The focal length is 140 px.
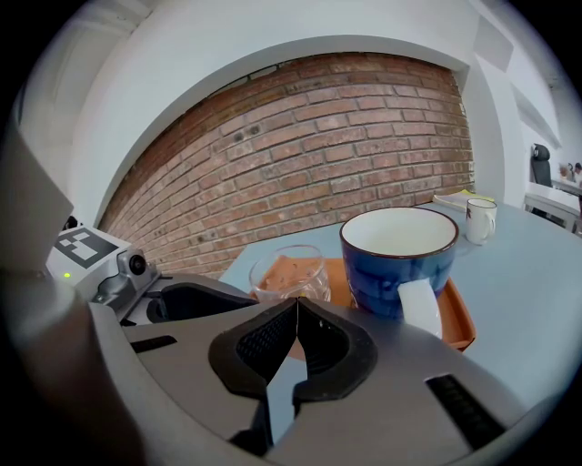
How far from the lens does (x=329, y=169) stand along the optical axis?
1.549 ft

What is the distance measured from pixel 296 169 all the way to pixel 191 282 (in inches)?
18.87

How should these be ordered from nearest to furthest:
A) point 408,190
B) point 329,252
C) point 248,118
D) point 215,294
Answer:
point 215,294 → point 329,252 → point 248,118 → point 408,190

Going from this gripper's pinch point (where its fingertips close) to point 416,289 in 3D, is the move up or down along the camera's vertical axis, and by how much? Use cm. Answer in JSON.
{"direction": "up", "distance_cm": 2.7}

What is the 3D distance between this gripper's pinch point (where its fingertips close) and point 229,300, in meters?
0.05

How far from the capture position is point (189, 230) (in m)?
0.62

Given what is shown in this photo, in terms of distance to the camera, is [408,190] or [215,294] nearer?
[215,294]

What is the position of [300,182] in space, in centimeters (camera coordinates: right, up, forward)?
(0.9, 19.1, 49.9)

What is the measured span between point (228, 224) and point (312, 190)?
39.6 cm

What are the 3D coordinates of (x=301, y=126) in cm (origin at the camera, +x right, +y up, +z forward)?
(1.2, 38.6, 42.2)

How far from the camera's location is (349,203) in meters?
0.51

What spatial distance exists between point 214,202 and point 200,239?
232 mm

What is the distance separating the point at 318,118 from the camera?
1.333 feet

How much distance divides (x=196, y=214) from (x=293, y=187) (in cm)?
48.8

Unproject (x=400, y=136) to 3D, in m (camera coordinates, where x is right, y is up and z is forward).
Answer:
(0.397, 0.373, 0.393)

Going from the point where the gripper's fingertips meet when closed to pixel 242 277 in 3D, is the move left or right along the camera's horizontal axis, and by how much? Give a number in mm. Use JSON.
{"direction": "left", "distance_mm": 155}

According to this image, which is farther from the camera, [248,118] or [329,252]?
[248,118]

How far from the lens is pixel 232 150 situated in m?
0.47

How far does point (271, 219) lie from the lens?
56.2 cm

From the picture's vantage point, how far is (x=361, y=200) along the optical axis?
504 millimetres

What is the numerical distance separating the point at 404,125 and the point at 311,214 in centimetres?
53.0

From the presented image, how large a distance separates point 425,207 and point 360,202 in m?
0.29

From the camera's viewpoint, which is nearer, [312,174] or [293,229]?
[312,174]

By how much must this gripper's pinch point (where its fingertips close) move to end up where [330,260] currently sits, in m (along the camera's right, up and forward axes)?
(0.059, 0.009, 0.109)

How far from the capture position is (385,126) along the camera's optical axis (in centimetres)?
38.8

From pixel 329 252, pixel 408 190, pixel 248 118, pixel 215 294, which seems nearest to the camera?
pixel 215 294

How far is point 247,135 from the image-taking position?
0.44 m
